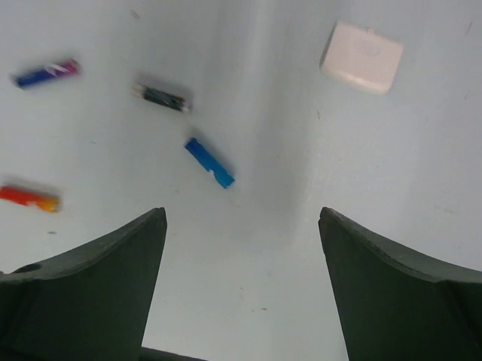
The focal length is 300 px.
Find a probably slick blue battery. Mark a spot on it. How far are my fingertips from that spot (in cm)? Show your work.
Where the fingertips would meet: at (241, 215), depth ≈ 14.9 cm
Probably slick blue battery: at (193, 146), depth ≈ 20.5 cm
Forward = object depth - fingertip depth = 20.5 - 14.9 = 5.6 cm
Right of the fingertips ≈ -3.4 cm
Down from the fingertips ≈ -4.2 cm
Distance = √(forward² + right² + down²) = √(5.6² + (-3.4)² + (-4.2)²) = 7.8 cm
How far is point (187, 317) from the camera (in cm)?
23.2
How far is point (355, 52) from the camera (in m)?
0.199
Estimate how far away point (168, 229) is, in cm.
22.1
